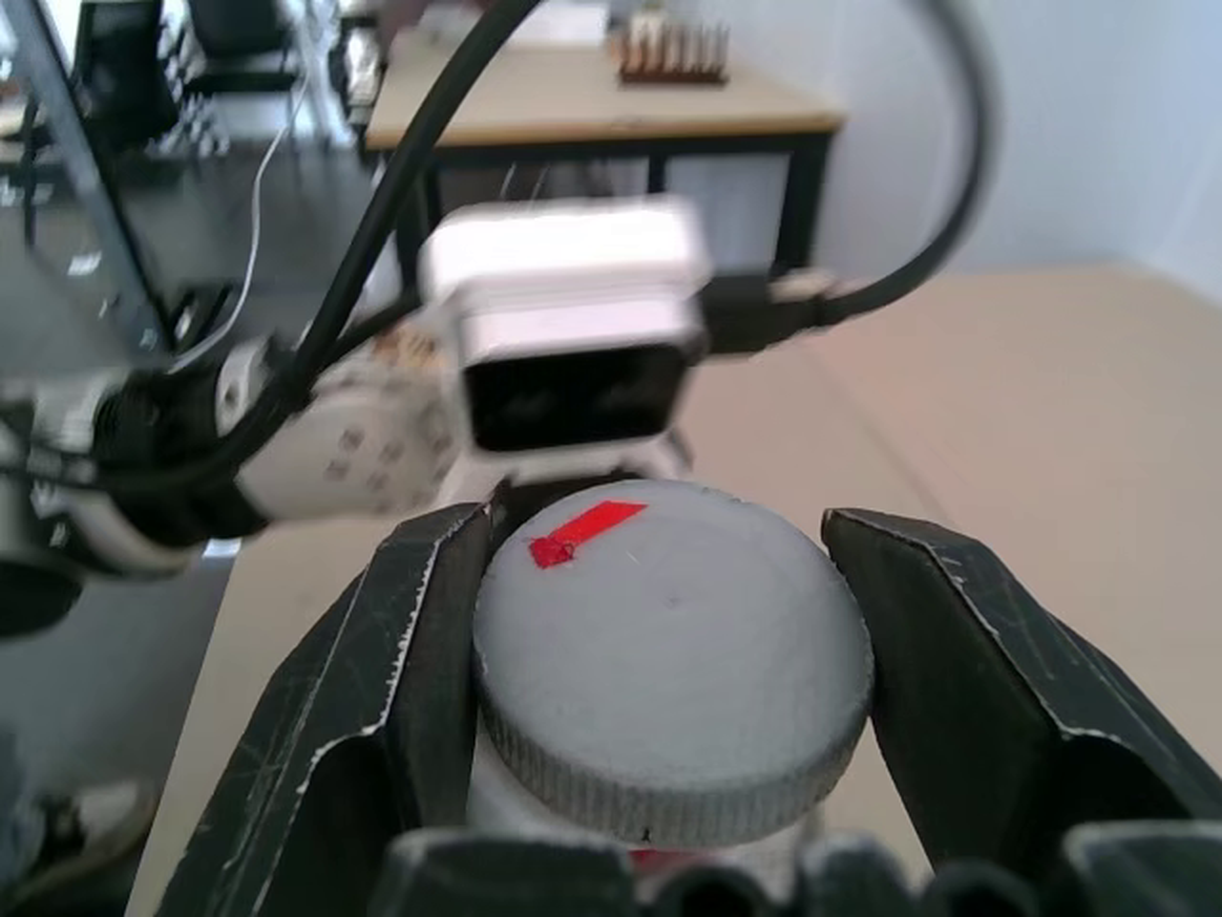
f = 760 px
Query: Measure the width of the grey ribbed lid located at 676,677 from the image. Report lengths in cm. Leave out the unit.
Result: 4.3
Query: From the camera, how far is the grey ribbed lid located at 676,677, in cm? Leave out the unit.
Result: 8.1
